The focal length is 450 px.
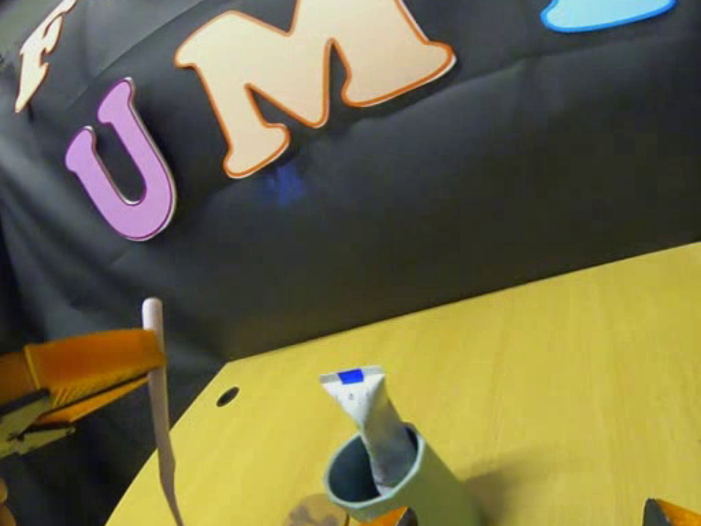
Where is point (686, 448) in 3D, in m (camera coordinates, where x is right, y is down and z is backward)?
(0.211, 0.137, -0.198)

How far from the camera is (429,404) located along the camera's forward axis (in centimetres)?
41.2

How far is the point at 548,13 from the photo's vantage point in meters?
0.431

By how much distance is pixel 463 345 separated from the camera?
0.483 m

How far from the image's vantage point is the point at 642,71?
0.405 metres

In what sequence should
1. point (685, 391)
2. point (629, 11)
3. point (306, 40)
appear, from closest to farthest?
1. point (685, 391)
2. point (629, 11)
3. point (306, 40)

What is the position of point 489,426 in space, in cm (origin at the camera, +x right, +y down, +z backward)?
(11.2, 15.8, -33.5)

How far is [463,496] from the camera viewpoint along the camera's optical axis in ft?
0.791

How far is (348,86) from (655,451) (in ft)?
1.933

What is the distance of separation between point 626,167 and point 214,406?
768 mm

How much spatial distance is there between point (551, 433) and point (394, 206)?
16.29 inches

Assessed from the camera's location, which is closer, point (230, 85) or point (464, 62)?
point (464, 62)

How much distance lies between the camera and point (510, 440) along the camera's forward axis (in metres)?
0.305

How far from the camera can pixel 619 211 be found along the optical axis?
487mm

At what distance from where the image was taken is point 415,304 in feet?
2.179

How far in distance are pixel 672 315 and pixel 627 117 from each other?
0.955 ft

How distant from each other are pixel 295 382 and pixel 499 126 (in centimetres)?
48.7

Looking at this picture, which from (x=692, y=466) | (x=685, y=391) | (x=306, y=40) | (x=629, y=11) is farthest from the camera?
(x=306, y=40)

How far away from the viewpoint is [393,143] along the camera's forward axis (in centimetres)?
57.7

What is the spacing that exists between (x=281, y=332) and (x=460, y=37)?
608 millimetres

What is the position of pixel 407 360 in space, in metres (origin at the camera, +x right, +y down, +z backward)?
(0.067, 0.135, -0.521)

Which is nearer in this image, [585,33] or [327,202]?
[585,33]

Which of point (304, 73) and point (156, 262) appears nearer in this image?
point (304, 73)
